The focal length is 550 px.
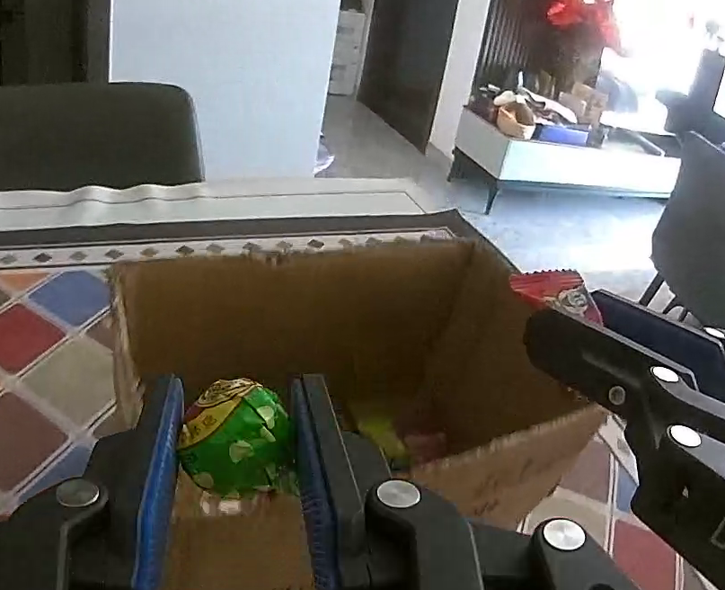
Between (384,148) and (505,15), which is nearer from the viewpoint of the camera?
(505,15)

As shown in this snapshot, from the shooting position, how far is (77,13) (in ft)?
3.704

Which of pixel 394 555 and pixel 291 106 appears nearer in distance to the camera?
pixel 394 555

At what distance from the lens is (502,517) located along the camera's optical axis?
0.300 metres

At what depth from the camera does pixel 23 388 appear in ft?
1.152

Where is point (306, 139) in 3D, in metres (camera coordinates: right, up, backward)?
(-0.153, 0.447, -1.553)

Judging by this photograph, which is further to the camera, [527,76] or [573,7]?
[527,76]

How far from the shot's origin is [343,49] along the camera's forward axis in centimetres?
341.9

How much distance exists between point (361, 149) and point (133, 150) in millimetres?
2340

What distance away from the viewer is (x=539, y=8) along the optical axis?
241.7 centimetres

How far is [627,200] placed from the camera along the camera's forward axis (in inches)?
125.43

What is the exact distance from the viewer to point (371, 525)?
81mm

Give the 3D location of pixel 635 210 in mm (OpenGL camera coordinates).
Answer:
(1699, 463, -3070)

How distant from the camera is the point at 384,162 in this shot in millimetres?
2814

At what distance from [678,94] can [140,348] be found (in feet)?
12.897

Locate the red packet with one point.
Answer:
(557, 293)

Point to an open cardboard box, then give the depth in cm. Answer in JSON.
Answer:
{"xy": [287, 314], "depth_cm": 32.3}

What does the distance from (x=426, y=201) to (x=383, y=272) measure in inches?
17.69

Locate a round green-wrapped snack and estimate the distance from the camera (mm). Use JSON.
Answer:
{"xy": [235, 437], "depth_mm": 108}

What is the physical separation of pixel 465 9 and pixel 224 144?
1.728 m
